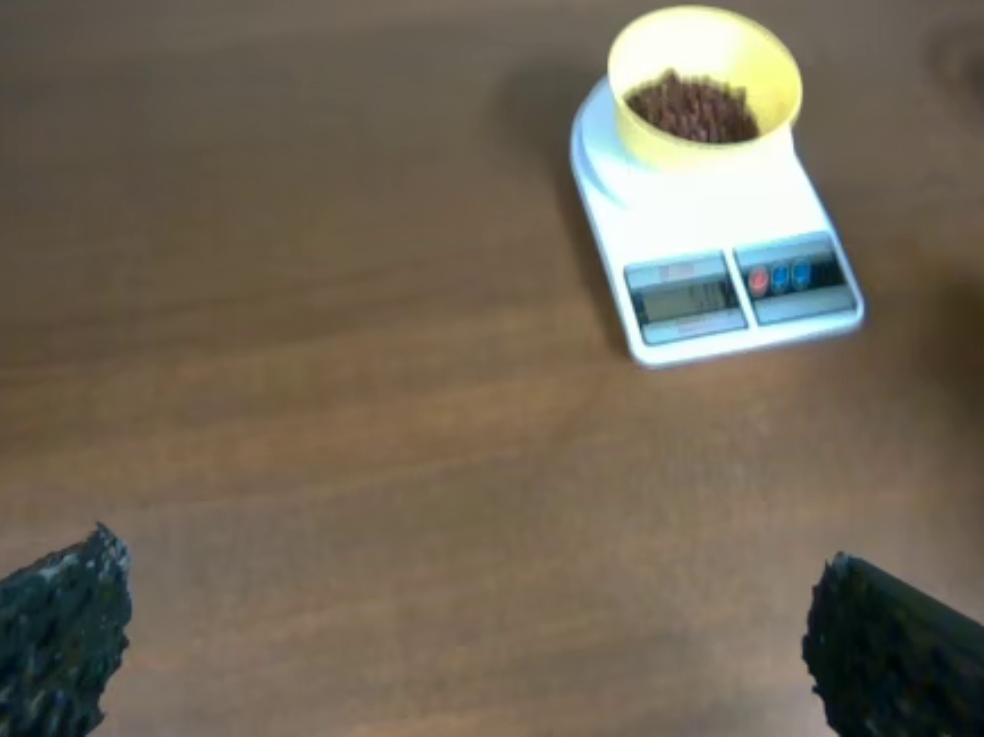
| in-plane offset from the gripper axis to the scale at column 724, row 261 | right 153mm / down 94mm |
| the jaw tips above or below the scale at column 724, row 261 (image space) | below |
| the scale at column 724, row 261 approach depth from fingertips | 367mm |
